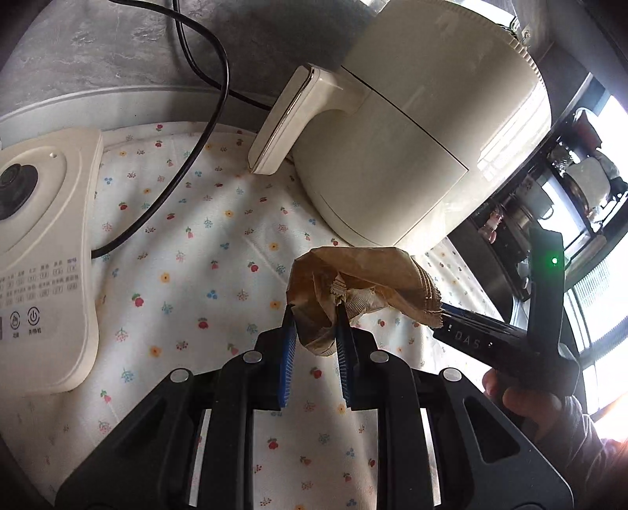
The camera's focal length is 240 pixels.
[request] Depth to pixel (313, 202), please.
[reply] About 9.4 in.
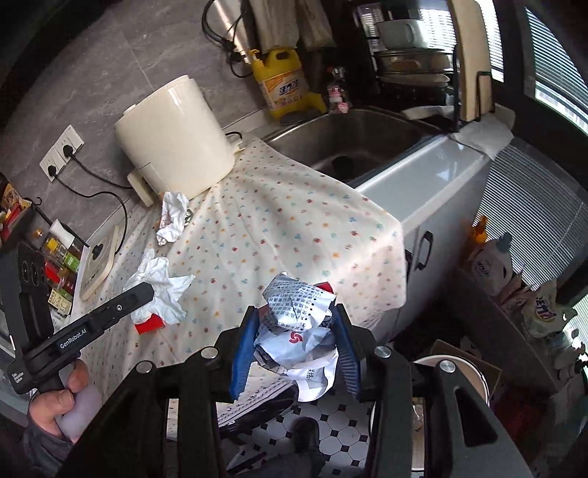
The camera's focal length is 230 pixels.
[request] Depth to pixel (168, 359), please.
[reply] About 9.6 in.
